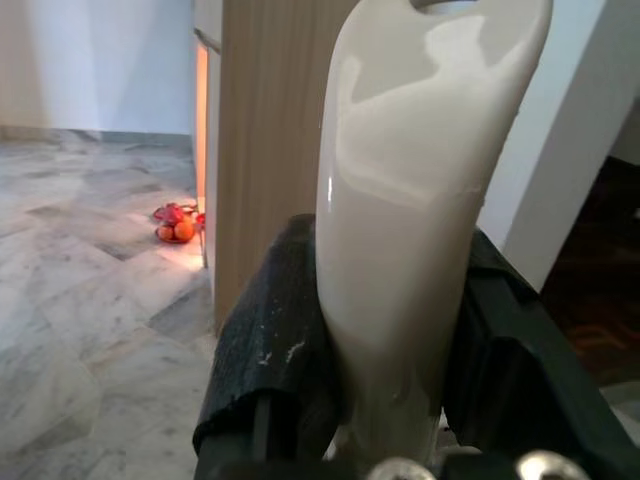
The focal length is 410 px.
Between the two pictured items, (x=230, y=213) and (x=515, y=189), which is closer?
(x=515, y=189)

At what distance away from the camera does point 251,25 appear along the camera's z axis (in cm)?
83.4

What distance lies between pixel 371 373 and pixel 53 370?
1.17m

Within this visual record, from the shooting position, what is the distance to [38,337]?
1067 millimetres

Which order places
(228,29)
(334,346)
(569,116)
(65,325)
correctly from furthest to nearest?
(65,325) > (228,29) > (569,116) > (334,346)

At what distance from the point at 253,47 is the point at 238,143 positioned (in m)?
0.20

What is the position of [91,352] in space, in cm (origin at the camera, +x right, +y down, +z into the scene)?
(-59.6, 30.7, 104.8)

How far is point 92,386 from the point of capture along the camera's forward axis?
0.96 meters

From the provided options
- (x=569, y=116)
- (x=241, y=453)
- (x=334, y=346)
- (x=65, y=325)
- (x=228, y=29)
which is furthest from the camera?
(x=65, y=325)

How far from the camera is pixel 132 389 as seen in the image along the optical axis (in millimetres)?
962

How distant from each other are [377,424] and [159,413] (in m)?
1.00

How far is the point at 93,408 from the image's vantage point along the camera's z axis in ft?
2.98

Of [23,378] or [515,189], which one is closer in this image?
[515,189]

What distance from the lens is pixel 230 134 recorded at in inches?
35.44

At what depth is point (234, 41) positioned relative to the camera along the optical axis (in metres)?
0.83

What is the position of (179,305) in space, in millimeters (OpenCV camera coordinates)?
(-442, 223, 1264)

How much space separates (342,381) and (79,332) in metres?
1.26

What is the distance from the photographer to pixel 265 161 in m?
0.95

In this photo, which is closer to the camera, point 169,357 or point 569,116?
point 569,116

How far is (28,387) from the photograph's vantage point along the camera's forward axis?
0.93m

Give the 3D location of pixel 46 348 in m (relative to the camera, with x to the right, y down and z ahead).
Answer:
(-0.705, 0.294, 1.036)

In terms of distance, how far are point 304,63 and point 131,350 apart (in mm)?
849

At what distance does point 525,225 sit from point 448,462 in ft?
2.34
